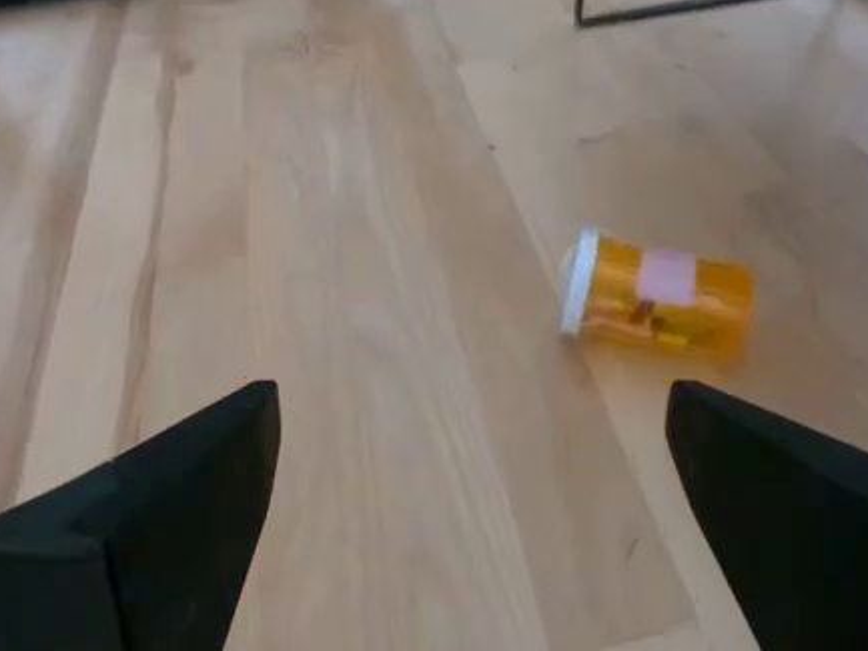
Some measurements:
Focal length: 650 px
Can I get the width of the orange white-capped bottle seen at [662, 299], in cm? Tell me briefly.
3.9 cm or so.
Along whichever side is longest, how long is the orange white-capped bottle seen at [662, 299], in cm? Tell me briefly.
Approximately 7.0 cm.
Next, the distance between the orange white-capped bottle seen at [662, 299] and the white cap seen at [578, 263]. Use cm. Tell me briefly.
~3.4 cm
